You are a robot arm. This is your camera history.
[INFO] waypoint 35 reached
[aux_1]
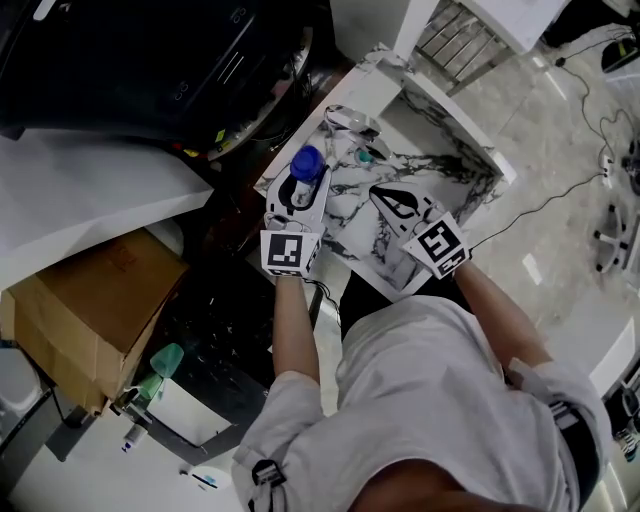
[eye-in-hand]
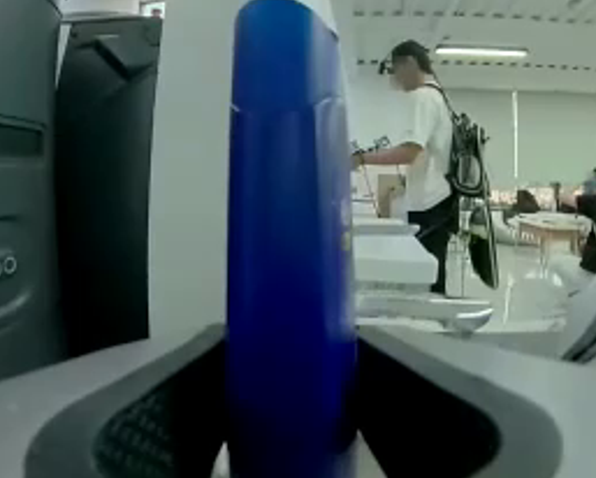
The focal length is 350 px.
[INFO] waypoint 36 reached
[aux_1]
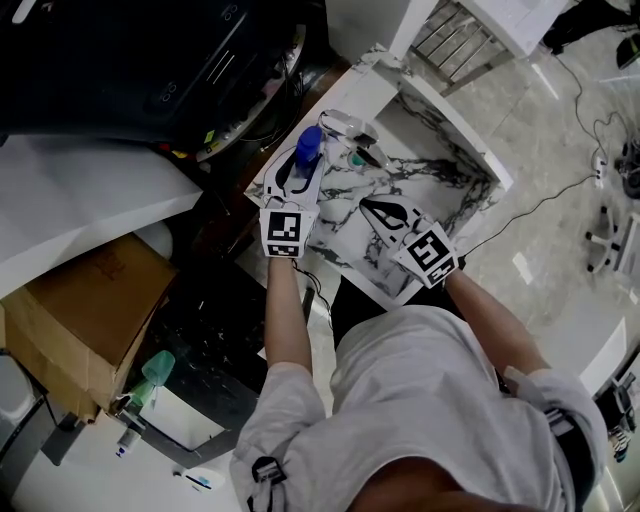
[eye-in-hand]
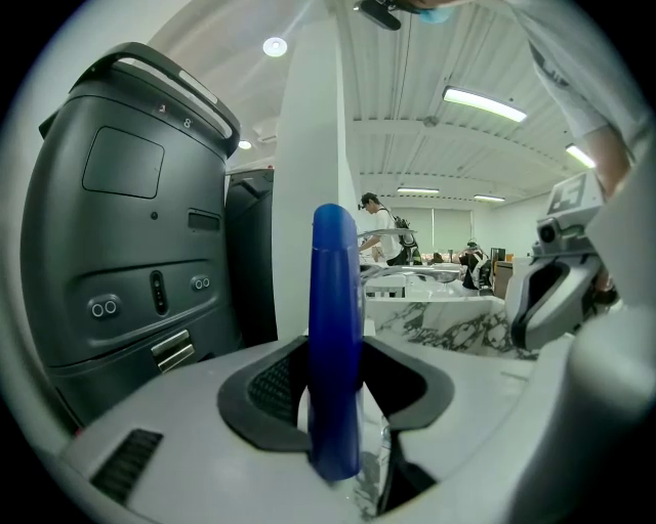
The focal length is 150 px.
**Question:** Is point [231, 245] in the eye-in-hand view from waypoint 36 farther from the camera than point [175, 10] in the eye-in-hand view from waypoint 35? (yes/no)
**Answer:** Yes

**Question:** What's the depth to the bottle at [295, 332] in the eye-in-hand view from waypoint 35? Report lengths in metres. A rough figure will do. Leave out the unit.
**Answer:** 0.1

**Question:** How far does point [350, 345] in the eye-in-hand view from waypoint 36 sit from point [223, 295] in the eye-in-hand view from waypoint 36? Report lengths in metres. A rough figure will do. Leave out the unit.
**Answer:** 0.5

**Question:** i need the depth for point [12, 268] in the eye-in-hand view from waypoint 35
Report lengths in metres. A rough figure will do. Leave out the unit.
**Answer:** 0.4

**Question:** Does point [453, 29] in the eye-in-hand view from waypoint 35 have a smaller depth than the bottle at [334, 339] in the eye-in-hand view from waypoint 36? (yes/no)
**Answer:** No

